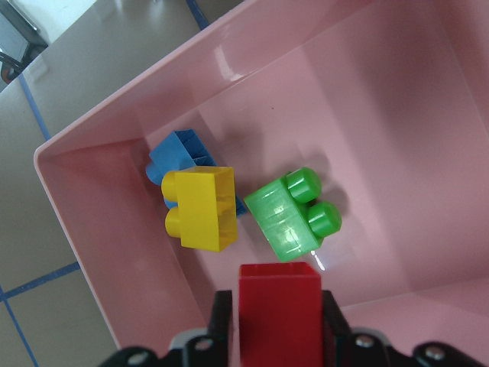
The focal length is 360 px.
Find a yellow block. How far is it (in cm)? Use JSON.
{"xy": [202, 221], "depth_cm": 28.4}
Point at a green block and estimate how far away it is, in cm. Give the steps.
Position in the image: (296, 223)
Endpoints: (276, 180), (317, 248)
Apparent size = sqrt((317 - 276)^2 + (248 - 180)^2) = 79 px
Real size ≈ 6.3 cm
Distance = focal length * real size / apparent size = 360 * 6.3 / 79 = 28.7 cm
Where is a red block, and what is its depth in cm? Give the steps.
Position in the image: (280, 301)
Endpoints: (239, 315), (321, 314)
Apparent size = sqrt((321 - 239)^2 + (315 - 314)^2) = 82 px
Real size ≈ 3.3 cm
Distance = focal length * real size / apparent size = 360 * 3.3 / 82 = 14.5 cm
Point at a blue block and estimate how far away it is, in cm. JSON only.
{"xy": [182, 151], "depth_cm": 31.6}
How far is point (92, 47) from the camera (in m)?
0.381
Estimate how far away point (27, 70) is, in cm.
42.9
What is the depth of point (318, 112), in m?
0.295
